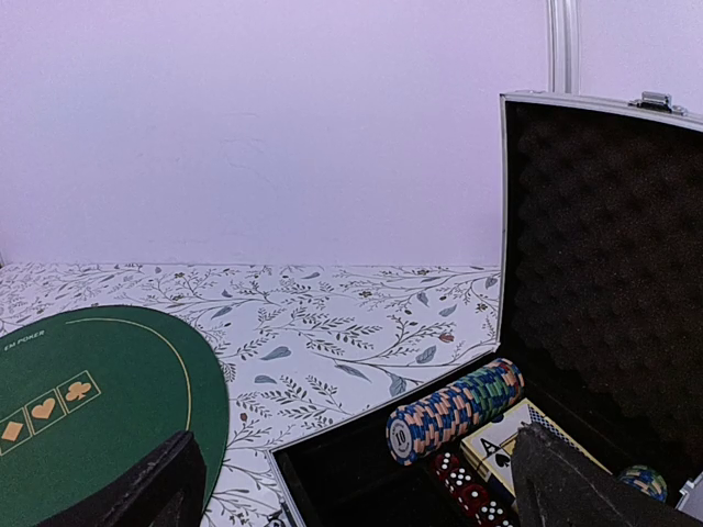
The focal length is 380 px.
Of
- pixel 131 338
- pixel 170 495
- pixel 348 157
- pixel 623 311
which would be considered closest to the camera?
pixel 170 495

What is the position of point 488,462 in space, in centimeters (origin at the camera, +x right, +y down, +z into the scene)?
(8.5, 12.8, 20.4)

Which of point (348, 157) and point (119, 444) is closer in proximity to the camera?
point (119, 444)

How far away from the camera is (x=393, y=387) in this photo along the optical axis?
0.315 meters

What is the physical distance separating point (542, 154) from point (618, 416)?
184 millimetres

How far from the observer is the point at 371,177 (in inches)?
18.78

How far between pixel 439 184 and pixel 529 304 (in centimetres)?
24.8

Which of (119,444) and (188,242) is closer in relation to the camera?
(119,444)

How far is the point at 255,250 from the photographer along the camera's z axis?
1.797ft

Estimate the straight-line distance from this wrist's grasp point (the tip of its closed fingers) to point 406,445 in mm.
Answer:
153

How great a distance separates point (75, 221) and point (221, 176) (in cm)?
35.3

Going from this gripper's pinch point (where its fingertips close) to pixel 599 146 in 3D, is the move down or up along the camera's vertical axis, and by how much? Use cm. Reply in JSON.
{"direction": "up", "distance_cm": 11.3}

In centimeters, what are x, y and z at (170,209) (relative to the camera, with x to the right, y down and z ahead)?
(-28.7, -8.2, 53.8)

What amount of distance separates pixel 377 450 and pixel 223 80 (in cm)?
46.8

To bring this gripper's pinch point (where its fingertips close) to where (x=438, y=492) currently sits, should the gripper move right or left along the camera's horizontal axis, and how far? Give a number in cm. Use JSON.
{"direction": "right", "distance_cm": 5.2}

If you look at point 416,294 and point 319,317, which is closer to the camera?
point 319,317

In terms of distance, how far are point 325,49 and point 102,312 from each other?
46.6 cm

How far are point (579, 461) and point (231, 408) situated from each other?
11.47 inches

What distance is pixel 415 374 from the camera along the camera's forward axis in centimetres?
32.7

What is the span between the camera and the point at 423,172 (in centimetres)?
46.4

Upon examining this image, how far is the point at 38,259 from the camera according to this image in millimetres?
638

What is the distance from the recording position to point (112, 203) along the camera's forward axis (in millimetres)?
548

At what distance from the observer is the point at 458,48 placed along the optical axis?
1.278ft

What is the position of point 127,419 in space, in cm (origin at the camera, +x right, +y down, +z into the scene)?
(-20.3, 14.3, 27.5)

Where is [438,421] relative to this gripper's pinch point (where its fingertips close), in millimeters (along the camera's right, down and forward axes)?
(55, 53, 135)

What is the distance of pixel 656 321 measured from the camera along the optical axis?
0.158m

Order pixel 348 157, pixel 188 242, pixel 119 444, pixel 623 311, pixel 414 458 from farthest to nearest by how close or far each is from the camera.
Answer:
pixel 188 242
pixel 348 157
pixel 119 444
pixel 414 458
pixel 623 311
